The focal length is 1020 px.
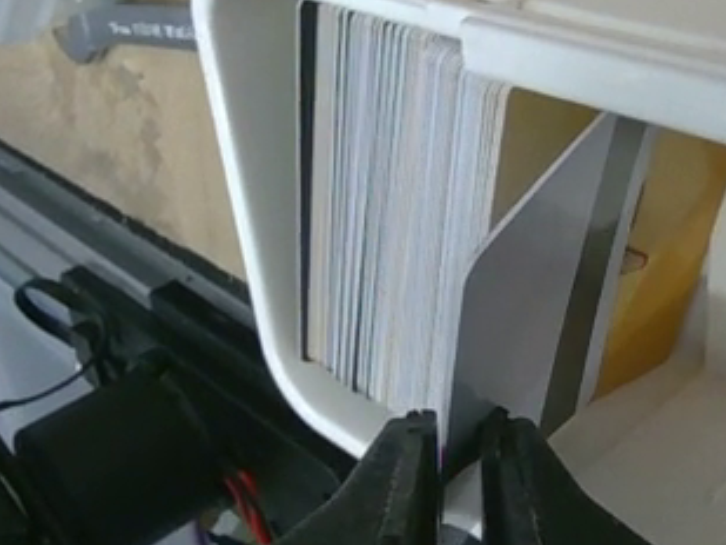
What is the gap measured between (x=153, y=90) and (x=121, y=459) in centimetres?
13.2

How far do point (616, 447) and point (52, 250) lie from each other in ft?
1.198

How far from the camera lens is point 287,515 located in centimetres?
37.7

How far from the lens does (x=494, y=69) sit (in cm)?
12.3

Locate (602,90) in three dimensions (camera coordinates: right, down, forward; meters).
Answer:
(0.027, -0.020, 0.111)

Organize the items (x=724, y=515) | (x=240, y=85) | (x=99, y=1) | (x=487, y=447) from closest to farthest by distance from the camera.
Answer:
(x=487, y=447), (x=724, y=515), (x=240, y=85), (x=99, y=1)

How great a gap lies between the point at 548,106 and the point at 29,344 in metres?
0.501

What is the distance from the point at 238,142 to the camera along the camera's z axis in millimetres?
193

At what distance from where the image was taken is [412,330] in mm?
183

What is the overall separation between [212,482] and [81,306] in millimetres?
107

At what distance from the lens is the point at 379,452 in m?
0.128

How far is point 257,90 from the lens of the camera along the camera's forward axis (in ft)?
0.608

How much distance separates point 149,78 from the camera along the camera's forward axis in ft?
1.166

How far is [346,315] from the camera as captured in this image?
20.0 centimetres

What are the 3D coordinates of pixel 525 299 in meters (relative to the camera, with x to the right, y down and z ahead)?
(0.023, 0.004, 0.139)

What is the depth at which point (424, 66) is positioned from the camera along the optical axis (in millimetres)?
149

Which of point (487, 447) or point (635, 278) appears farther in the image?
point (635, 278)

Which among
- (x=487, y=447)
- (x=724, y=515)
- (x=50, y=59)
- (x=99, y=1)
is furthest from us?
(x=50, y=59)

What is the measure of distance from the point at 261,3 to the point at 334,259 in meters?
0.050

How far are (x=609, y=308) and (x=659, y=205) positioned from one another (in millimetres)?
19

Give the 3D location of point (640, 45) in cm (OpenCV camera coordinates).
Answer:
(3.0, -2.5, 10.8)

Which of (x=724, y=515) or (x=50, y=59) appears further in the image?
(x=50, y=59)

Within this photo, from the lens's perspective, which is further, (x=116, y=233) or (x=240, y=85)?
(x=116, y=233)
